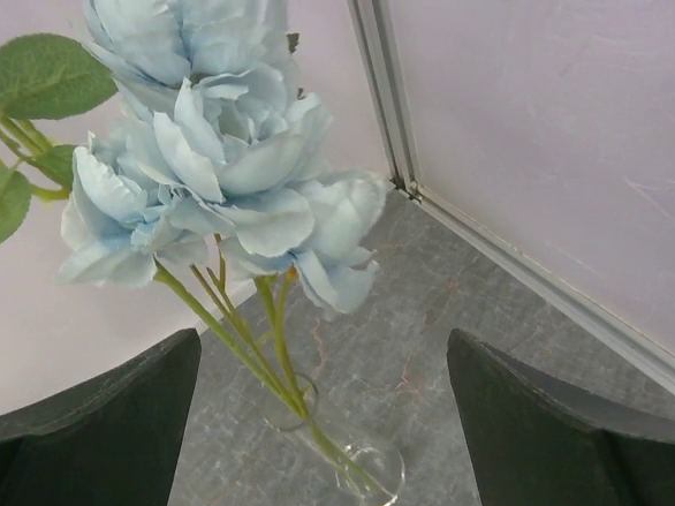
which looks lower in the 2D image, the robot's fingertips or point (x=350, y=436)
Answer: point (x=350, y=436)
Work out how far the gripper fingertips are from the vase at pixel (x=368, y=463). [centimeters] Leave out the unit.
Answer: 31
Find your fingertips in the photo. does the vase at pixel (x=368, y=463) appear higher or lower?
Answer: lower
